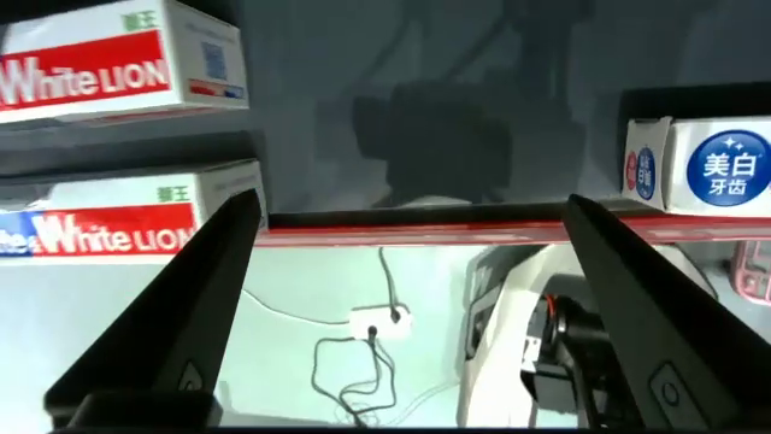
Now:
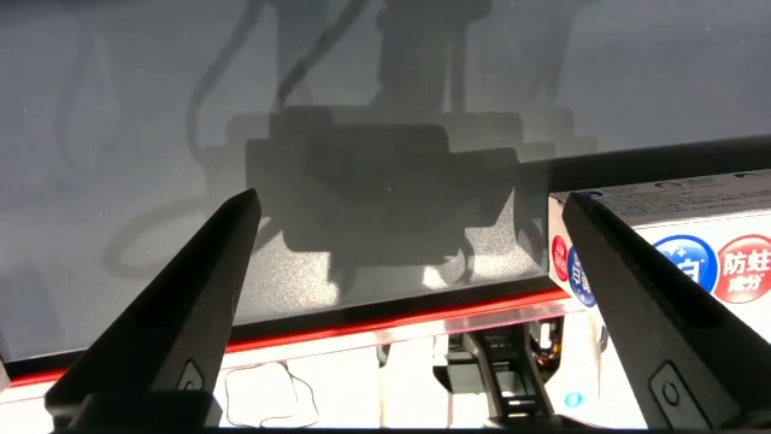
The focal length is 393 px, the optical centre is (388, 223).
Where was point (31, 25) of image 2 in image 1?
out of view
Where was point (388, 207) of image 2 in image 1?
[585, 124]
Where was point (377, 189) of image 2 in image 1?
[579, 106]
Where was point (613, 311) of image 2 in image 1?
on the gripper
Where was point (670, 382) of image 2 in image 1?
on the gripper
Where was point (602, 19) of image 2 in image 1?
out of view
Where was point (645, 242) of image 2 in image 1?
on the gripper
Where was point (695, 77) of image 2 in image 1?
out of view
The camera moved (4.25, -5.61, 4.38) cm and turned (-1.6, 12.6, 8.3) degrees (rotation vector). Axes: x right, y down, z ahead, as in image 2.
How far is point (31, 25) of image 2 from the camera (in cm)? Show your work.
In image 1: out of view, so can't triangulate
Depth by eye ≈ 12.5 cm
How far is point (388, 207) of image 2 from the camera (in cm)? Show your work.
In image 1: (585, 124)
Lens distortion: small
Without the rotation = (585, 124) rotated by (1.6, -12.6, -8.3) degrees = (472, 101)
Parallax in y = 101 - 207 = -106 px
Pixels from centre = 101 - 223 = -122 px
Depth = (focal length × move down - pixels from centre × move ahead) / parallax = (393 × (-5.61) - (-122) × 4.38) / (-106) = (-2204.73 - (-534.36)) / (-106) = -1670.37 / (-106) = 15.8 cm
